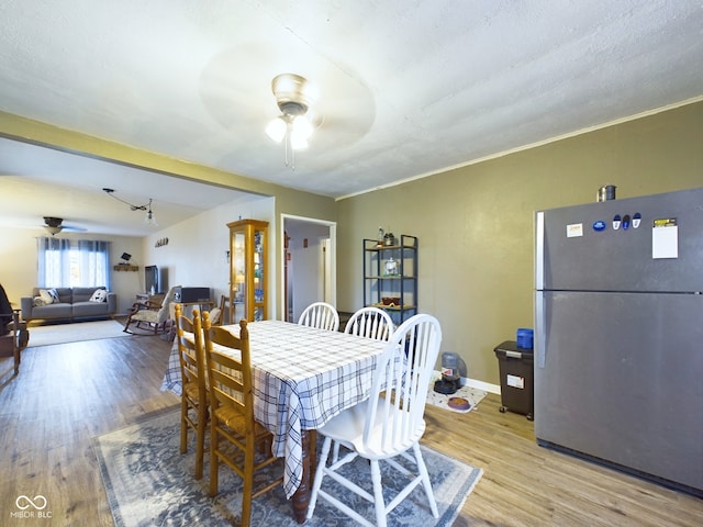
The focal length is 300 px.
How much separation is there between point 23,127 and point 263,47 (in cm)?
204

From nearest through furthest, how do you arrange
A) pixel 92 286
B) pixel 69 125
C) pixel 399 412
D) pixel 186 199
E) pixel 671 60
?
pixel 399 412, pixel 671 60, pixel 69 125, pixel 186 199, pixel 92 286

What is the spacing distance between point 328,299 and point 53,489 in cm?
362

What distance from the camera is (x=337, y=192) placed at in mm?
4297

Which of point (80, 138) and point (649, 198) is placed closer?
point (649, 198)

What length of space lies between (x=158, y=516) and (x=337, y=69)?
2513 mm

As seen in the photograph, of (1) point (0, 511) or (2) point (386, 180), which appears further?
(2) point (386, 180)

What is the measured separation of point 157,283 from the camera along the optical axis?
7562mm

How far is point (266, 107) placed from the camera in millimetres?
2020

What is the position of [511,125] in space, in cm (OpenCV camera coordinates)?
(127, -109, 234)

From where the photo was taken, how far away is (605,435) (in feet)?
5.94

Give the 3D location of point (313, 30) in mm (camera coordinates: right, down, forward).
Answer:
(-179, -1101, 1395)

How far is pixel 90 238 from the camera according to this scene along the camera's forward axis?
329 inches

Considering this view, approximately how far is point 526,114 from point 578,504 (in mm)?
2447

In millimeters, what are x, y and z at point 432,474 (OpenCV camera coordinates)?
(487, 1275, 1782)

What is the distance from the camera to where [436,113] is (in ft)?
7.02

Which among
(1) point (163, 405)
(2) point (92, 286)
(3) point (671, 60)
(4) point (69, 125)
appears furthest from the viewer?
(2) point (92, 286)

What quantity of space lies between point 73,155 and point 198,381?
2.68m

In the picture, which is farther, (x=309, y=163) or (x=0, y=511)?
(x=309, y=163)

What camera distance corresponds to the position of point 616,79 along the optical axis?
178 cm

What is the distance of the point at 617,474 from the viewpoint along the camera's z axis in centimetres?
177

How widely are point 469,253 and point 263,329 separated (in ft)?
7.29

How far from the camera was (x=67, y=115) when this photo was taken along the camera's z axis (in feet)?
6.97
